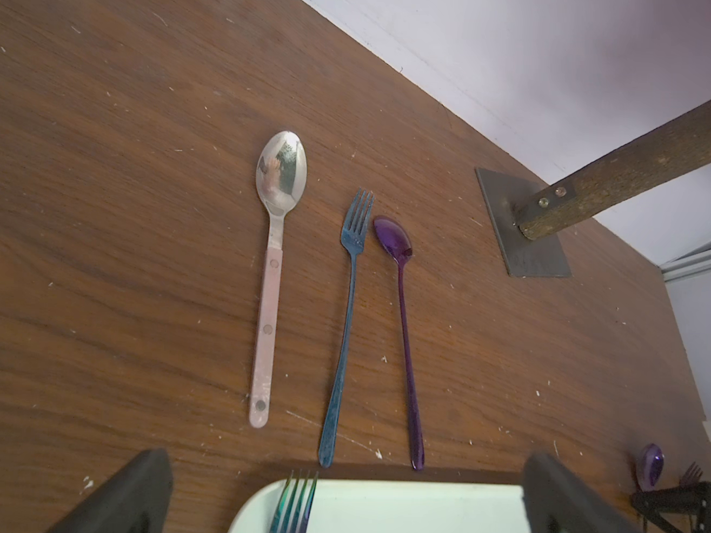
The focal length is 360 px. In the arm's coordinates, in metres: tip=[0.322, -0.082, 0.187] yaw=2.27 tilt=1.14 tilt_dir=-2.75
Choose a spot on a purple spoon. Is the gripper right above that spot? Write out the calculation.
Purple spoon: pixel (391, 234)
Going straight down, the gripper lands at: (190, 486)
Error right in the image ≈ 0.137 m
Error up in the image ≈ 0.196 m
Image right, in the arm's axes = (cos(yaw), sin(yaw)) = (cos(2.27), sin(2.27)) = (-0.644, 0.765)
Image up, in the arm's axes = (-sin(yaw), cos(yaw)) = (-0.765, -0.644)
Move = error right × image right + error up × image up = 0.137 × (-0.644, 0.765) + 0.196 × (-0.765, -0.644) = (-0.238, -0.021) m
Goal = tip + move = (0.322, -0.082) + (-0.238, -0.021) = (0.084, -0.103) m
Distance to move = √((-0.238)² + (-0.021)²) = 0.239 m
Lined up (within 0.02 m)? 0.239 ≥ 0.02, so no
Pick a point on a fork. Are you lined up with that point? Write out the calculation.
Fork: pixel (358, 217)
Going straight down, the gripper lands at: (190, 486)
Error right in the image ≈ 0.107 m
Error up in the image ≈ 0.211 m
Image right, in the arm's axes = (cos(yaw), sin(yaw)) = (cos(2.27), sin(2.27)) = (-0.644, 0.765)
Image up, in the arm's axes = (-sin(yaw), cos(yaw)) = (-0.765, -0.644)
Move = error right × image right + error up × image up = 0.107 × (-0.644, 0.765) + 0.211 × (-0.765, -0.644) = (-0.230, -0.054) m
Goal = tip + move = (0.322, -0.082) + (-0.230, -0.054) = (0.092, -0.136) m
Distance to move = √((-0.230)² + (-0.054)²) = 0.236 m
Lined up (within 0.02 m)? 0.236 ≥ 0.02, so no
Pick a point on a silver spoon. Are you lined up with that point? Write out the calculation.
Silver spoon: pixel (283, 158)
Going straight down, the gripper lands at: (190, 486)
Error right in the image ≈ 0.017 m
Error up in the image ≈ 0.219 m
Image right, in the arm's axes = (cos(yaw), sin(yaw)) = (cos(2.27), sin(2.27)) = (-0.644, 0.765)
Image up, in the arm's axes = (-sin(yaw), cos(yaw)) = (-0.765, -0.644)
Move = error right × image right + error up × image up = 0.017 × (-0.644, 0.765) + 0.219 × (-0.765, -0.644) = (-0.178, -0.128) m
Goal = tip + move = (0.322, -0.082) + (-0.178, -0.128) = (0.144, -0.210) m
Distance to move = √((-0.178)² + (-0.128)²) = 0.219 m
Lined up (within 0.02 m)? 0.219 ≥ 0.02, so no
